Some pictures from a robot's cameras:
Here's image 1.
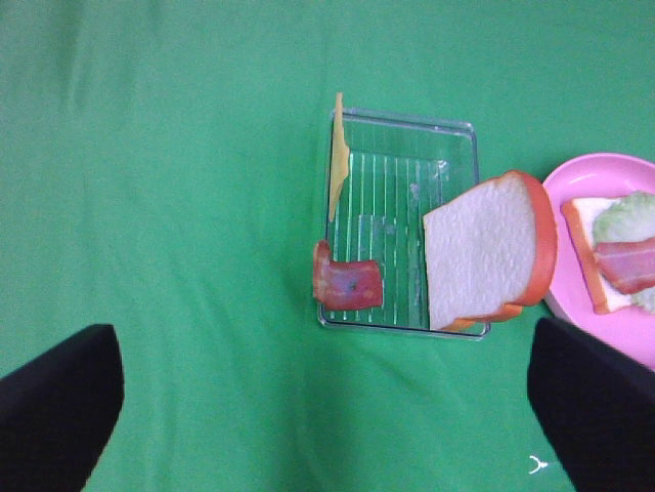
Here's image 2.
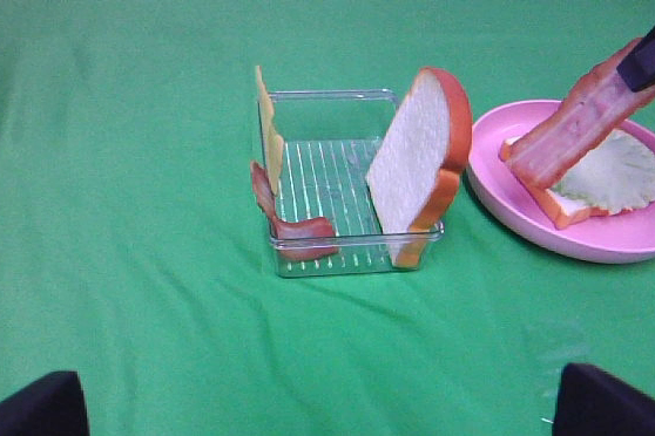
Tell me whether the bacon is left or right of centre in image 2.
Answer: right
